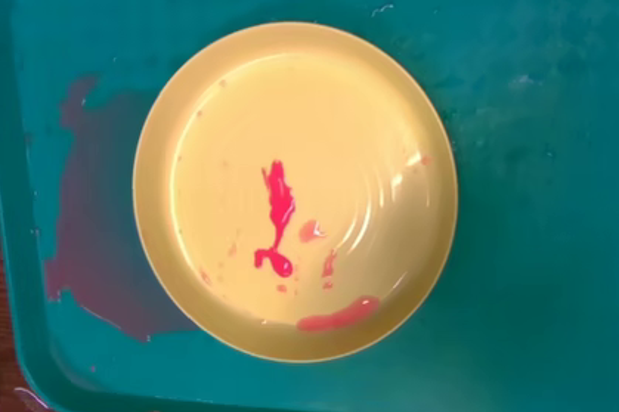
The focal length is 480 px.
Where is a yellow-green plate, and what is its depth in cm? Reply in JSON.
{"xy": [296, 188], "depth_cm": 28.3}
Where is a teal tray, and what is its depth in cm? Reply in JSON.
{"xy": [576, 222], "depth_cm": 25.8}
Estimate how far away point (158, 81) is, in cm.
28.8
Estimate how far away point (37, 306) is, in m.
0.330
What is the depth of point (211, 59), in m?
0.270
